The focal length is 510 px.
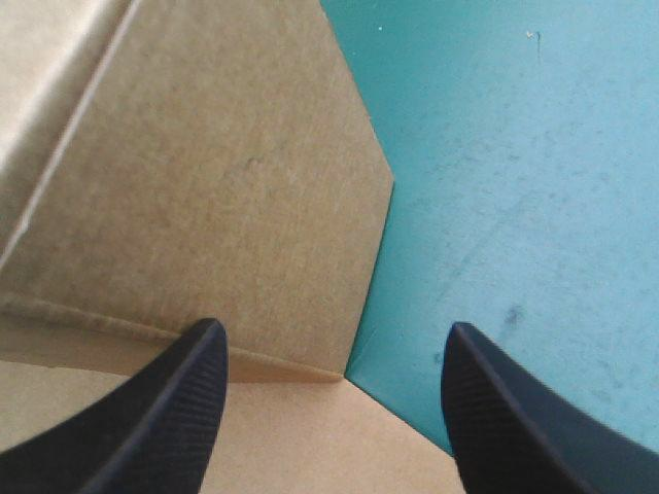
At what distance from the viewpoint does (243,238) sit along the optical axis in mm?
132

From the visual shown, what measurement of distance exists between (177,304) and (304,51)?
0.247ft

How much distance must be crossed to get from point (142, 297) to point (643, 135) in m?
0.231

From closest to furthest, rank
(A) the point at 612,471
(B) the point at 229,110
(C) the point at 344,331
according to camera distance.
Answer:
(A) the point at 612,471 < (B) the point at 229,110 < (C) the point at 344,331

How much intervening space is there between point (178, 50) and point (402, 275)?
0.568ft

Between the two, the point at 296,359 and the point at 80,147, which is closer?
the point at 80,147

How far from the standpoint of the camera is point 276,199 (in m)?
0.144

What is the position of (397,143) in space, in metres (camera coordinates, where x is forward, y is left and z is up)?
(0.268, -0.037, 0.042)

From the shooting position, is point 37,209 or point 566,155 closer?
point 37,209

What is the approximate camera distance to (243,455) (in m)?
0.241

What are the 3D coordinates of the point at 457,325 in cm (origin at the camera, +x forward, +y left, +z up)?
(11.6, -2.9, -2.3)

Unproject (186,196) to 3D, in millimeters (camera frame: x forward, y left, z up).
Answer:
(108, 30, 6)

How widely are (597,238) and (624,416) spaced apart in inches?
2.92

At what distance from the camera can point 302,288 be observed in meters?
0.175

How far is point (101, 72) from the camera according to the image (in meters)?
0.083

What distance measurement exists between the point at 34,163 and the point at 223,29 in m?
0.049

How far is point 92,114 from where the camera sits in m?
0.084

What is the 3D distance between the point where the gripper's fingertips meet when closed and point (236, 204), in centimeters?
4.4

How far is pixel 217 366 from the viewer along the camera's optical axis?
0.112 metres

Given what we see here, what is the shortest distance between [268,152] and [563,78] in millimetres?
185

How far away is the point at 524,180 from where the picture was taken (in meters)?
0.244

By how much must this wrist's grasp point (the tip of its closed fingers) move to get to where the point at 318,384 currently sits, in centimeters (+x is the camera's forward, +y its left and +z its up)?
(11.9, 0.6, -4.4)

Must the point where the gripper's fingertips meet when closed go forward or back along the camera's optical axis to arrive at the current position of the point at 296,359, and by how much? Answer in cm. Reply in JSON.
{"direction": "forward", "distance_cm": 6.1}

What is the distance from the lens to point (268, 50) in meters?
0.124

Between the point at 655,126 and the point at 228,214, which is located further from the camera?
the point at 655,126

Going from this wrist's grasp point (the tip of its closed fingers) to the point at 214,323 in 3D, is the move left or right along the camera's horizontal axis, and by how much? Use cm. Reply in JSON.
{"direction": "left", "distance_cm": 2.7}

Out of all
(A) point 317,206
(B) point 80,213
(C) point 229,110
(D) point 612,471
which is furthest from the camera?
(A) point 317,206
